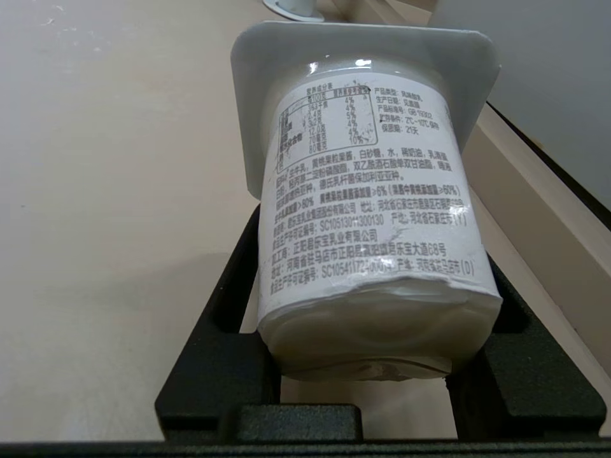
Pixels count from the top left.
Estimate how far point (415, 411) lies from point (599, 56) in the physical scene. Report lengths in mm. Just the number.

244

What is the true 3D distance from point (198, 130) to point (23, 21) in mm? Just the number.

109

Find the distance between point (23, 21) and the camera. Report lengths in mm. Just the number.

207

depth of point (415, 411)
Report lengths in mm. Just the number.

120

